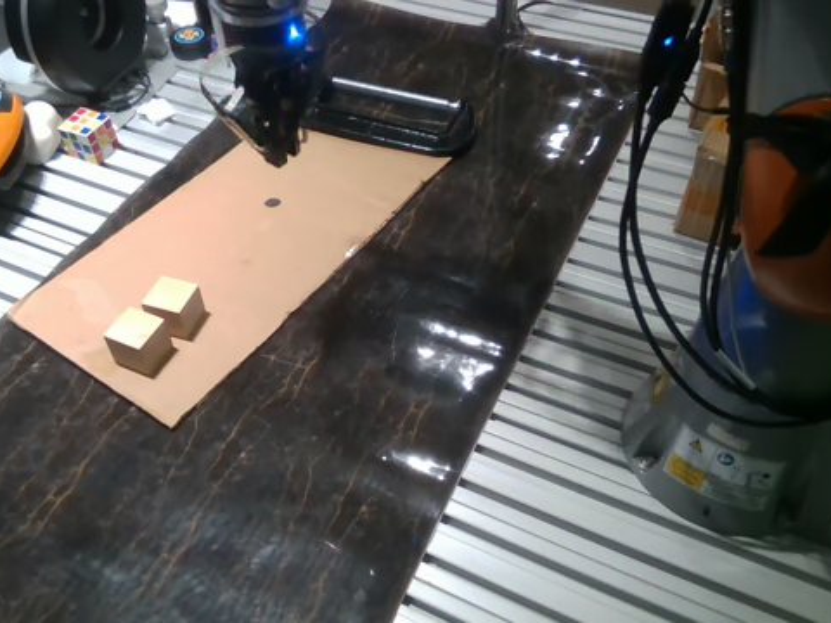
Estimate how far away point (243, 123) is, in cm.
75.5
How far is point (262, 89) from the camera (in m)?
0.755
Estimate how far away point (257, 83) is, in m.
0.746
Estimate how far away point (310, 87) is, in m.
0.813
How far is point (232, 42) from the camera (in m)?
0.716
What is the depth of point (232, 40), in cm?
71.5
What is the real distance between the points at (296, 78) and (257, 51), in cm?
7.1
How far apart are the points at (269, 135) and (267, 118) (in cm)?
2.0
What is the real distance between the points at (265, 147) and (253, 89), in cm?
7.9
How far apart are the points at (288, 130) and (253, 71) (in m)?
0.113
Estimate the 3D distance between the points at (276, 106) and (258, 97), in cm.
2.3
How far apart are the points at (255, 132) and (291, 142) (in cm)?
7.6
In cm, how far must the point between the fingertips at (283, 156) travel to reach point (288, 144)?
1.5
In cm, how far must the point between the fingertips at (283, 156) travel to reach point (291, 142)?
1.7
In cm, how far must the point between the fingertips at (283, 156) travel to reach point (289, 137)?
2.2
